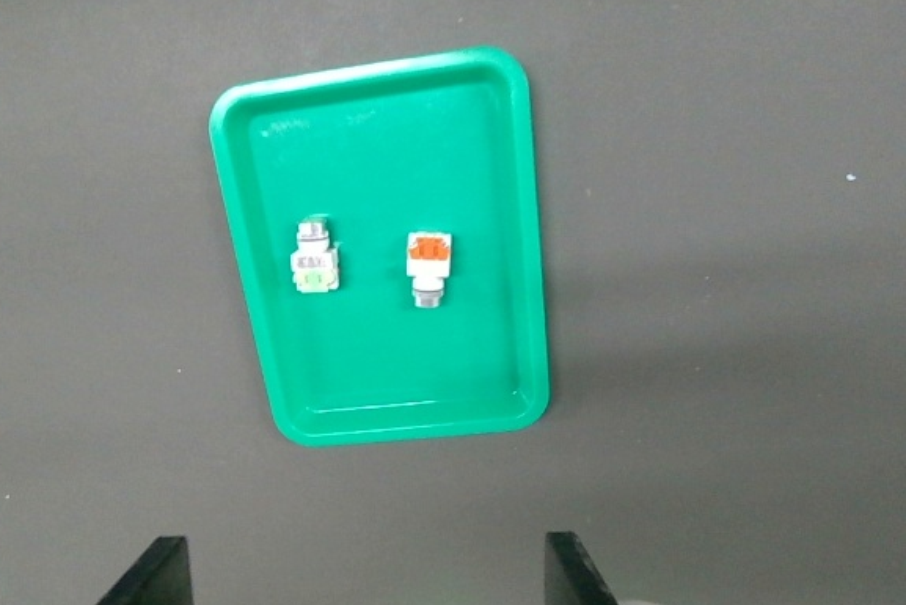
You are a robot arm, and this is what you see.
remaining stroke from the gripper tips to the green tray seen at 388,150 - 0.382m
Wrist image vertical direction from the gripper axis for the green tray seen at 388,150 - Up
